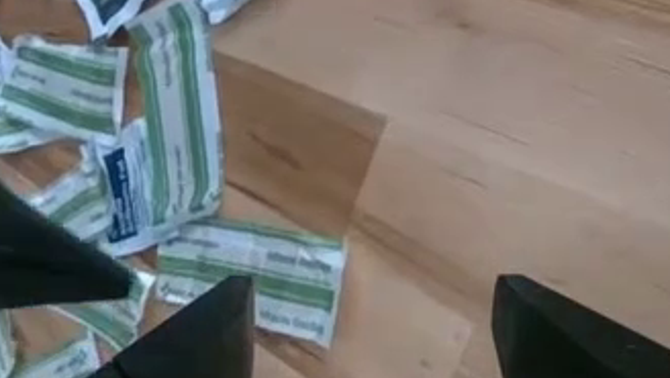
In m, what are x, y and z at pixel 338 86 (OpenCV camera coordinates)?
(0.001, -0.033, 0.214)

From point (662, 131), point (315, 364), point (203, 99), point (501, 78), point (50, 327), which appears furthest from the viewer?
point (50, 327)

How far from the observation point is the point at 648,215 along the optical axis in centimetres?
16.4

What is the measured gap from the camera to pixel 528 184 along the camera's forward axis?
0.590ft

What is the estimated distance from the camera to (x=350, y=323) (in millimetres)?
207

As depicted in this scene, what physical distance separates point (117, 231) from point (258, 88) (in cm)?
8.7

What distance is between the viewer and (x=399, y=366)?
7.78 inches

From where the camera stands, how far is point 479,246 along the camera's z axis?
0.187 m

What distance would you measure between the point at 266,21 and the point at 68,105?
10.5 cm

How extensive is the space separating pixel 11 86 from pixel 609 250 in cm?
26.8

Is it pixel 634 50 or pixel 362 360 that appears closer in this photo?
pixel 634 50

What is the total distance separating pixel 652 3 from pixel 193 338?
144 mm

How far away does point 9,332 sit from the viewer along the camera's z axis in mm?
303

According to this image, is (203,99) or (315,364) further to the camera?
(203,99)

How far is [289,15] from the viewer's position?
226mm

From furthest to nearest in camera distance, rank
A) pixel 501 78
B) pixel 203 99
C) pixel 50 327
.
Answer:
pixel 50 327, pixel 203 99, pixel 501 78

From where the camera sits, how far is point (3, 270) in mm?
195

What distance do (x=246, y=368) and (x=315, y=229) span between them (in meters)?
0.122

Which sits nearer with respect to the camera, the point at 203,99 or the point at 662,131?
the point at 662,131

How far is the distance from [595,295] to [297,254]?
9.3 centimetres

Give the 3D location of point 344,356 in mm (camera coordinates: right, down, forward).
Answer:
(3, 53, 208)

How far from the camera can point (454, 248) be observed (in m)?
0.190

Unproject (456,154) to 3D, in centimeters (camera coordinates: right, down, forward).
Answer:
(3.5, -1.0, 19.1)
